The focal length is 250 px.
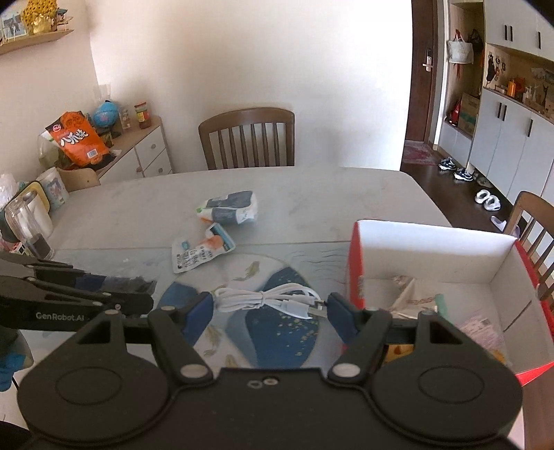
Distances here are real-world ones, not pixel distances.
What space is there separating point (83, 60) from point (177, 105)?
0.611m

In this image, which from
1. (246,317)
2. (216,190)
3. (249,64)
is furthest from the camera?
(249,64)

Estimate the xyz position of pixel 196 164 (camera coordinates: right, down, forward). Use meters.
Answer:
(-0.394, -0.371, 1.306)

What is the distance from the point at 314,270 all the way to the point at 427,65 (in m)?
2.949

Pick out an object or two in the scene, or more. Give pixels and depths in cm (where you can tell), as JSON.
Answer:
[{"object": "glass jar", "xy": [27, 225]}, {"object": "red box", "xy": [356, 273], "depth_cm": 27.6}, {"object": "bundled white USB cable", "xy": [266, 299]}]

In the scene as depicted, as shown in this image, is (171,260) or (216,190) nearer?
(171,260)

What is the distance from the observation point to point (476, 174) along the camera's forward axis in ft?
5.990

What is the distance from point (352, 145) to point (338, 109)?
0.208 meters

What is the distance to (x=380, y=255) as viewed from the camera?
326 millimetres

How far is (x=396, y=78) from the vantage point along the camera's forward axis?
950 millimetres

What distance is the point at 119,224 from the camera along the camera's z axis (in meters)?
0.513

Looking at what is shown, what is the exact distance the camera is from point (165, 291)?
1.196ft

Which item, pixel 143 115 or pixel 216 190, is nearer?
pixel 216 190

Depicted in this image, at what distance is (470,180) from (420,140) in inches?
36.17

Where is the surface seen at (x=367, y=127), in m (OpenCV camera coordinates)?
(0.484, -0.528, 1.138)

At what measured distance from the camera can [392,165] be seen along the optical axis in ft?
4.158

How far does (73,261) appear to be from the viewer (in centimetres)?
43.3

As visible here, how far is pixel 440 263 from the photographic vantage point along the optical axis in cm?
31.2
